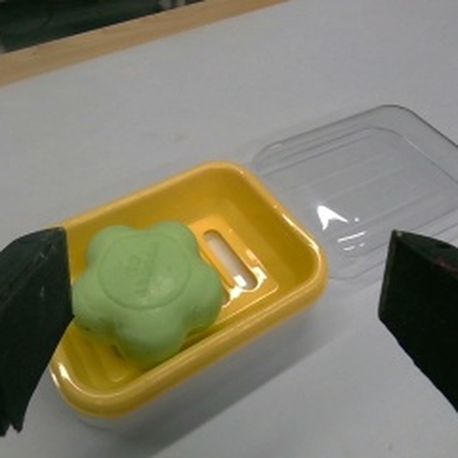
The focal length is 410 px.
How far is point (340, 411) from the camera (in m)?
0.184
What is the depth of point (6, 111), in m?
0.301
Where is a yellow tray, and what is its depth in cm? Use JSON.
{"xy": [214, 197], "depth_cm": 23.2}
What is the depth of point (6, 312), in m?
0.066
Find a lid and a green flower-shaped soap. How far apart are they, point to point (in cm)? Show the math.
Lid: at (369, 176), depth: about 27.3 cm
Green flower-shaped soap: at (147, 289), depth: about 16.5 cm
Offset in the image plane: about 15.0 cm
Depth offset = 27.3 - 16.5 = 10.8 cm
Distance = sqrt(offset in the image plane^2 + depth offset^2) = sqrt(15.0^2 + 10.8^2) = 18.5 cm
